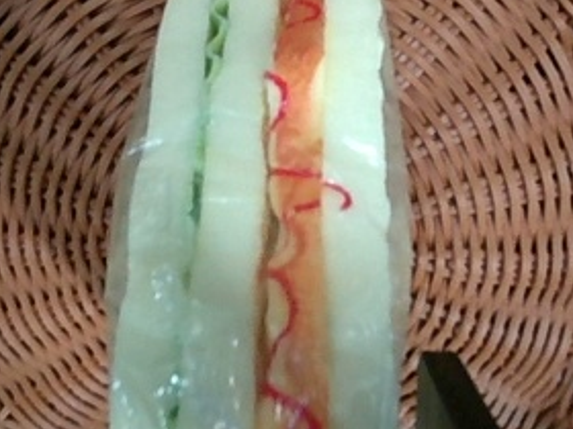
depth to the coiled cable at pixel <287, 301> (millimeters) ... coiled cable not visible
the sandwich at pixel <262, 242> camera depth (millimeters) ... 143
